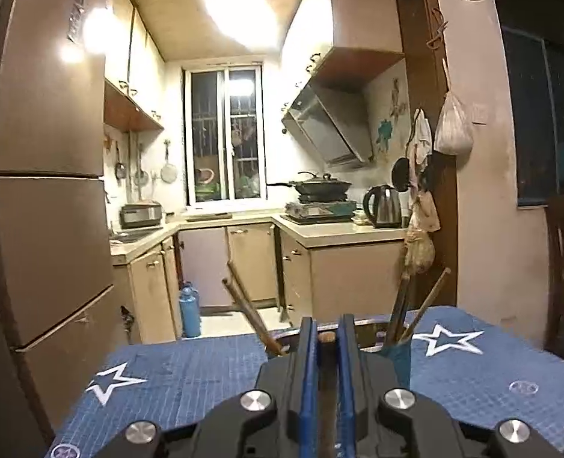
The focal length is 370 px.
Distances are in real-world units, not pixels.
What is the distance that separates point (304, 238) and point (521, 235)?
1019 millimetres

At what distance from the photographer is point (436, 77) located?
134.1cm

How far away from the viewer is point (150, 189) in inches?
130.07

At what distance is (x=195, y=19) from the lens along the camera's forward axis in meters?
2.42

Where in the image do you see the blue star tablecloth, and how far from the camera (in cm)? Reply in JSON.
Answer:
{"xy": [181, 383], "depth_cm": 55.5}

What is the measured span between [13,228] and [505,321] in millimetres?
1884

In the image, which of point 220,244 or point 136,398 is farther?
point 220,244

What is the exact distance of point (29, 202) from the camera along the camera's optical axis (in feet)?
2.22

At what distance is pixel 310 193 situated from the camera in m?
2.28

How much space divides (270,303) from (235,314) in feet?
1.04

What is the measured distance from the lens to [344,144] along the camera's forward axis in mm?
2316

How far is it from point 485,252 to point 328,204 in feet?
3.26

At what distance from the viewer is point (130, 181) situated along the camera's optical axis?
10.470ft

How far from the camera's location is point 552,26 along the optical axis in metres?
1.50

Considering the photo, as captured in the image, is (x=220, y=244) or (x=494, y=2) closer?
(x=494, y=2)

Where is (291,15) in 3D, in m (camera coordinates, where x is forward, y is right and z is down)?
(2.463, 0.027, -1.616)

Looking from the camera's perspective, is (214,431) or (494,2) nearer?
(214,431)

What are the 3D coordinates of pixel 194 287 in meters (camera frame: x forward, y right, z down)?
(2.969, -0.728, 0.476)
